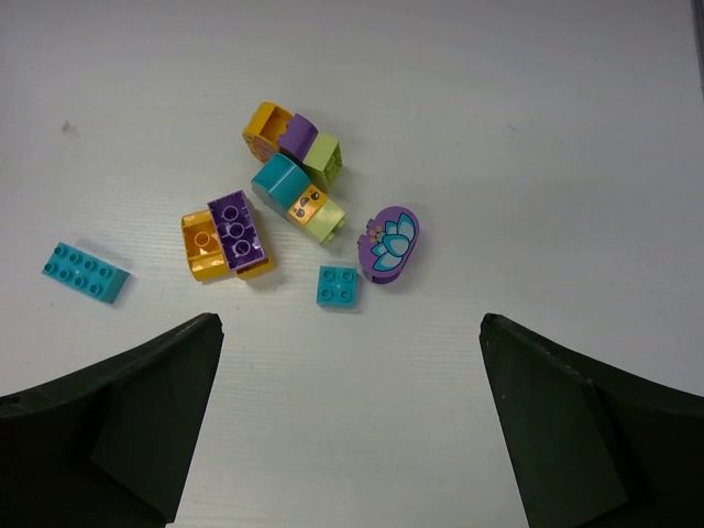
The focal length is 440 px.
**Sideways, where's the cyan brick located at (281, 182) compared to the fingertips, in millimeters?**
Left by 55 millimeters.

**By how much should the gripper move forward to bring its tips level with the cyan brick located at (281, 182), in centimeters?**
19.1 centimeters.

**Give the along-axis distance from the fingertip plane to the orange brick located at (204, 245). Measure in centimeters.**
17.2 centimeters.

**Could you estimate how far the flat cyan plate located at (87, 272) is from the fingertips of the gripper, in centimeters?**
32.1 centimeters.

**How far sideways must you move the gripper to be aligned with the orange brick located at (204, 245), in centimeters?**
Left by 12.5 centimeters.

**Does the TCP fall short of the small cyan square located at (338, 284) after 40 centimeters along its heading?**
No.

